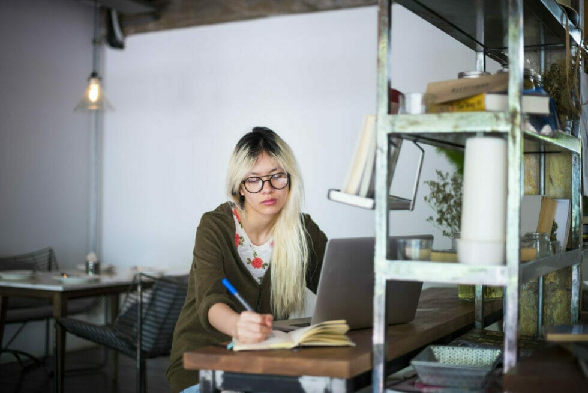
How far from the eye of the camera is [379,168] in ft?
5.18

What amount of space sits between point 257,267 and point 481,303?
814 millimetres

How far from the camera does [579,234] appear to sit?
2.52 meters

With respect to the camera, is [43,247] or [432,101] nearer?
[432,101]

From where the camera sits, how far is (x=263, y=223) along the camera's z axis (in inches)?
96.7

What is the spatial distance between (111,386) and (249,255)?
2969 mm

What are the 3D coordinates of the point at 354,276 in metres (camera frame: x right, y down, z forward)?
(0.16, 0.22, 1.89)

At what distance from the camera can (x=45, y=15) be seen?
20.3 ft

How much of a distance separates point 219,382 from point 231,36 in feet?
16.2

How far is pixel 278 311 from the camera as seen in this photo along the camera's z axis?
242 centimetres

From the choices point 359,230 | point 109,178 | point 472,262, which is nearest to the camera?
point 472,262

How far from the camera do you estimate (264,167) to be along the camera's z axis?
2375 millimetres

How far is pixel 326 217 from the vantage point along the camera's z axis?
5.75 metres

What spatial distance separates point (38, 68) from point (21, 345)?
2.37m

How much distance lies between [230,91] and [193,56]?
533 mm

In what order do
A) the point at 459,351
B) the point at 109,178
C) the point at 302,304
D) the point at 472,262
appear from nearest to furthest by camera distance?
the point at 472,262 < the point at 459,351 < the point at 302,304 < the point at 109,178

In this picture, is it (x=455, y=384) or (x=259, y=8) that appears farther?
(x=259, y=8)

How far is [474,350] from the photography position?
6.21 feet

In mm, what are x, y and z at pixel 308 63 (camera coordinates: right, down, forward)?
(117, -1093, 5809)

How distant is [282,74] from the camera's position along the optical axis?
5.91m

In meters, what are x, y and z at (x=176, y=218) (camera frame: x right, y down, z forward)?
(-1.07, 0.20, 6.41)

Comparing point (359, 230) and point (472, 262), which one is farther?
point (359, 230)

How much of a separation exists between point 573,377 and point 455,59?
4124 mm
